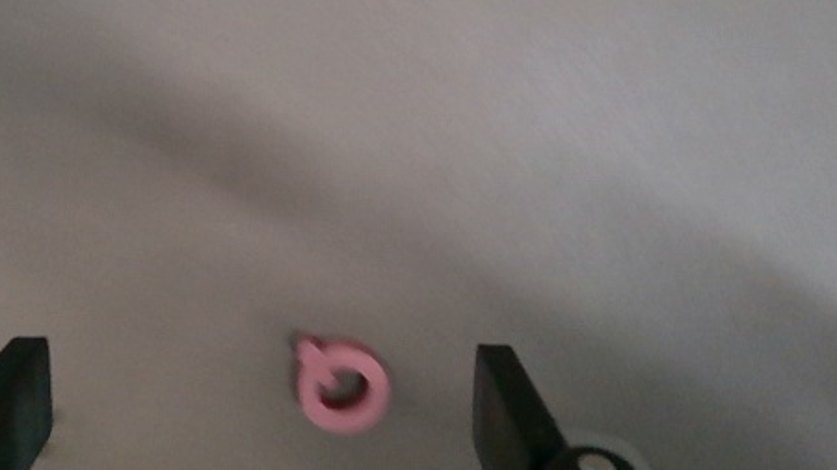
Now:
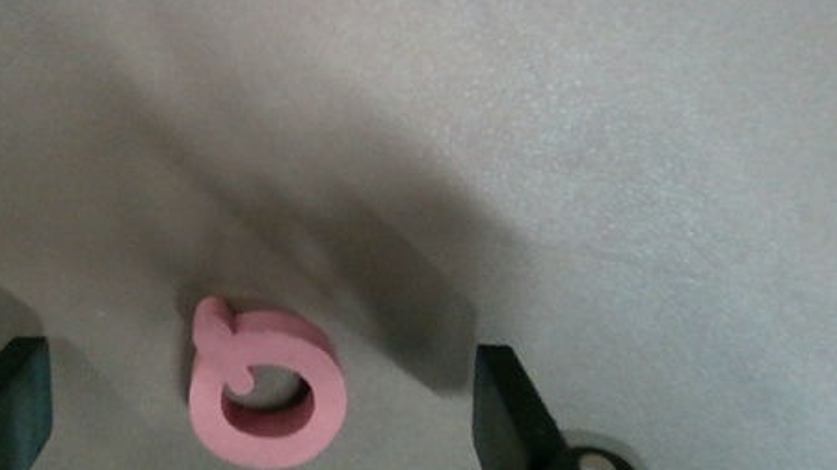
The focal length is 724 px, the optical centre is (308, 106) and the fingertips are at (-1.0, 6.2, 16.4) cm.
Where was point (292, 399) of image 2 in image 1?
[359, 387]
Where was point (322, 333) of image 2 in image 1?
[367, 344]
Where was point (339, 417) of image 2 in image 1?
[386, 390]
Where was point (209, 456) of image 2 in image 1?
[318, 430]
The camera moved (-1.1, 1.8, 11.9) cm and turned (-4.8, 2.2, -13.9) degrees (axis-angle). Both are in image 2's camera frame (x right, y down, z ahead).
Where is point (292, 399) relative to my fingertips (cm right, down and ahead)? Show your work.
In image 1: (359, 387)
Lens distortion: small
With the camera's turn undone = (359, 387) rotated by (4.8, -2.2, 13.9) degrees = (271, 320)
Shift in y = 320 - 399 = -79 px
Pixels from centre = 320 - 106 = 214 px
Depth = (focal length * move down - pixels from centre * move ahead) / shift = (724 * 1.8 - 214 * 11.9) / (-79) = (1303.2 - 2546.6) / (-79) = -1243.4 / (-79) = 15.7 cm
Right of the camera = (x - centre x) * depth / focal length = (292 - 308) * 15.7 / 724 = -0.3 cm
Down from the camera = (y - centre y) * depth / focal length = (399 - 106) * 15.7 / 724 = 6.4 cm
Offset = (right, down, depth) - fingertips = (-0.3, 6.4, 15.7) - (-1.0, 6.2, 16.4) = (0.7, 0.2, -0.7) cm
Between the fingers? yes
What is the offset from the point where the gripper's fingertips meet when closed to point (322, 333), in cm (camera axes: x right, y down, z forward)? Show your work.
In image 1: (367, 344)
Lens distortion: small
With the camera's turn undone = (367, 344) rotated by (4.8, -2.2, 13.9) degrees = (288, 282)
Shift in y = 282 - 333 = -51 px
Pixels from centre = 282 - 106 = 176 px
Depth = (focal length * move down - pixels from centre * move ahead) / shift = (724 * 1.8 - 176 * 11.9) / (-51) = (1303.2 - 2094.4) / (-51) = -791.2 / (-51) = 15.5 cm
Right of the camera = (x - centre x) * depth / focal length = (322 - 308) * 15.5 / 724 = 0.3 cm
Down from the camera = (y - centre y) * depth / focal length = (333 - 106) * 15.5 / 724 = 4.9 cm
Offset = (right, down, depth) - fingertips = (0.3, 4.9, 15.5) - (-1.0, 6.2, 16.4) = (1.3, -1.3, -0.9) cm
Between the fingers? maybe
